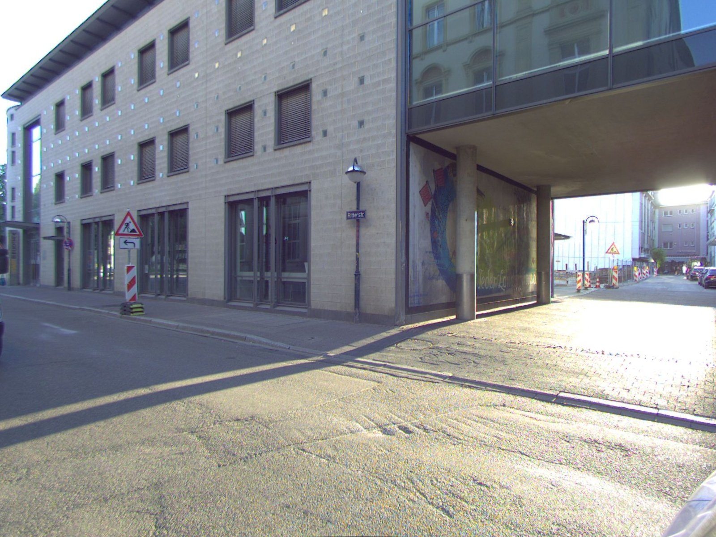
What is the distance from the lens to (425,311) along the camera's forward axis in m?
10.6

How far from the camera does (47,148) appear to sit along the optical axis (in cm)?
2453

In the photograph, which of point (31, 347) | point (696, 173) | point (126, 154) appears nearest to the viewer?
point (31, 347)

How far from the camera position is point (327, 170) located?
439 inches

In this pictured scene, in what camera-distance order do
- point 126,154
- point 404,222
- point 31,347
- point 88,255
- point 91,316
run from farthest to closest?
point 88,255 > point 126,154 > point 91,316 > point 404,222 > point 31,347

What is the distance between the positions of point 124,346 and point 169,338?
1.19 meters

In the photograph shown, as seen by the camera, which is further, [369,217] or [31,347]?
[369,217]

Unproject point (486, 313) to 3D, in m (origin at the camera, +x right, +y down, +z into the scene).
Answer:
(3.52, 1.18, 12.13)

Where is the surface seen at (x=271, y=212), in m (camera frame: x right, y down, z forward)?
(-2.97, -1.85, 15.31)

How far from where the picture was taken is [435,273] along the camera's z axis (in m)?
11.1

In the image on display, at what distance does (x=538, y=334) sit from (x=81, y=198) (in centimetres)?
2155

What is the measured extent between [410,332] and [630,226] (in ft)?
255

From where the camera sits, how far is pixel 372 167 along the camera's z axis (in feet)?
33.7

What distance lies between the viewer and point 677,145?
1119 cm

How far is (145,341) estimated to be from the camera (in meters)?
8.50

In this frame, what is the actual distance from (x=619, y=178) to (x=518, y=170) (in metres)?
4.18

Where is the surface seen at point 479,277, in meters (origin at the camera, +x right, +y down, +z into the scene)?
(3.61, 0.26, 13.10)

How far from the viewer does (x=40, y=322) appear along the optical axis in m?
11.0

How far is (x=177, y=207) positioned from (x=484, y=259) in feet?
35.1

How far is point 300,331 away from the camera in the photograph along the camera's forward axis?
9.29 metres

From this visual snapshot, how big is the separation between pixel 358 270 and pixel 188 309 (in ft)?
19.6

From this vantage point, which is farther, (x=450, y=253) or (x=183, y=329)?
(x=450, y=253)

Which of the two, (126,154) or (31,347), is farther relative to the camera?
(126,154)
